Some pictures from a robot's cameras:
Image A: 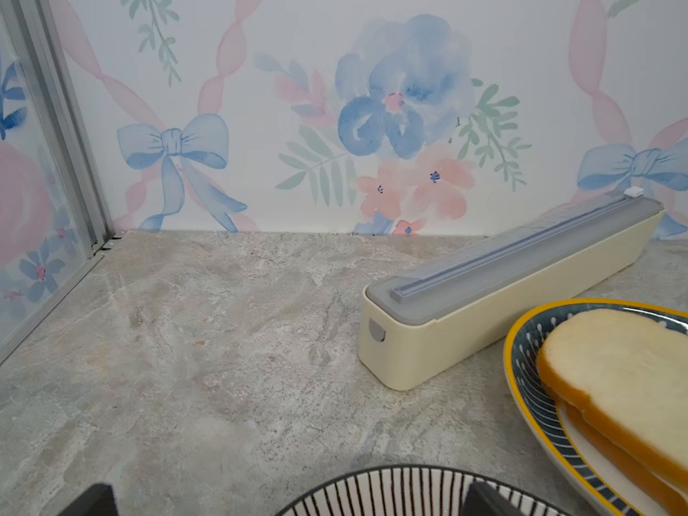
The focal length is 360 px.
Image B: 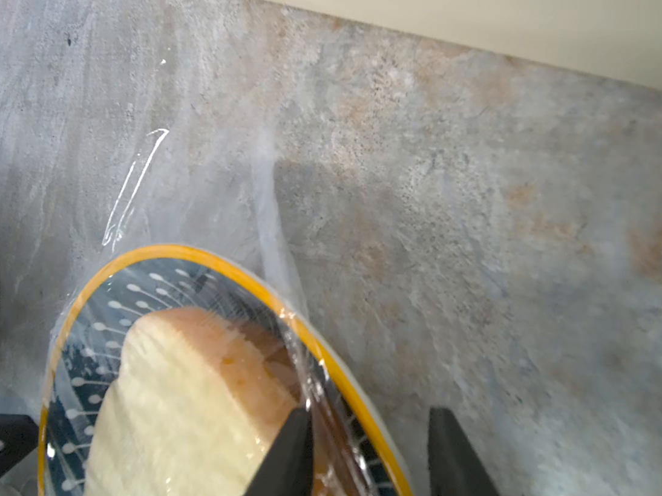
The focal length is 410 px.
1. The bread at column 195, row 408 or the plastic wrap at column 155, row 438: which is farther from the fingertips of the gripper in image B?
plastic wrap
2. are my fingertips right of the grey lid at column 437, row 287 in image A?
nope
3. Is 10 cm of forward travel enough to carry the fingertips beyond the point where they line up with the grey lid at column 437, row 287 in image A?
nope
